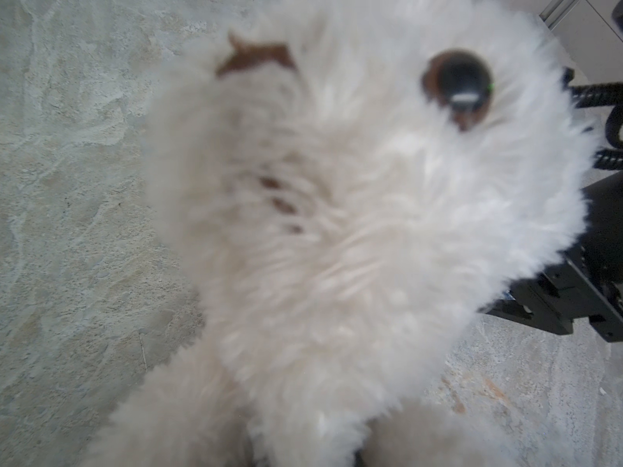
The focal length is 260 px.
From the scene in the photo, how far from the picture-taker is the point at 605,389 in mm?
258

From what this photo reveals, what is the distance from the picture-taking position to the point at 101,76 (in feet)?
0.824

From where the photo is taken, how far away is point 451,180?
0.054 metres

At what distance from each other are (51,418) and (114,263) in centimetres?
9.2

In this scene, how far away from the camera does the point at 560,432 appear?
0.744 feet

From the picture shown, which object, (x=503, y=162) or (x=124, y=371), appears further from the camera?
(x=124, y=371)

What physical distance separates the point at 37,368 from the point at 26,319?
0.102 ft

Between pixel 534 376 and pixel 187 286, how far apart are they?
0.320 meters

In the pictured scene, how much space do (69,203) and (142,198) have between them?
0.049m

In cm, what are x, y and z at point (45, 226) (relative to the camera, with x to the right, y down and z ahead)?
(-19.4, -0.5, 18.7)

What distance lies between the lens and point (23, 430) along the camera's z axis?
140 millimetres

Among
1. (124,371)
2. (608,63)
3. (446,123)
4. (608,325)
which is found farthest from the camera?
(608,63)

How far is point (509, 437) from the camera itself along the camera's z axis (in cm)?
21.3

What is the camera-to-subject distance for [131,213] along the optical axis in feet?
0.676

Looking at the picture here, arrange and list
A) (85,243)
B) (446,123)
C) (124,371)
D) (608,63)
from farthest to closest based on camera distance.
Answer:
(608,63) > (85,243) > (124,371) > (446,123)

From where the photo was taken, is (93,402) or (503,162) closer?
(503,162)

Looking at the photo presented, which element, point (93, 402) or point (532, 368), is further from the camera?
point (532, 368)

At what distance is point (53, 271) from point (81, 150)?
0.099 meters

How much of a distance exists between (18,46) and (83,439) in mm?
318

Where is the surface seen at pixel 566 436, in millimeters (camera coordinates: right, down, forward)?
(227, 169, 226)

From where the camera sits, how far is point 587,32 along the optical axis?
592 mm

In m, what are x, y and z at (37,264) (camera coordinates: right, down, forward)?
(-0.189, 0.020, 0.176)

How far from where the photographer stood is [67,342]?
0.162 metres
